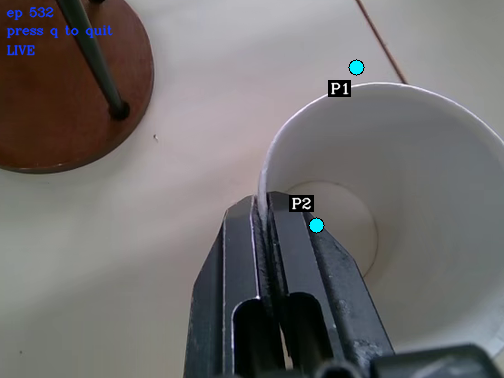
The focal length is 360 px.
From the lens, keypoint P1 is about 0.190 m away.
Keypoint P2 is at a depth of 0.077 m.
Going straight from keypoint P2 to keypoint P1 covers 0.140 m.
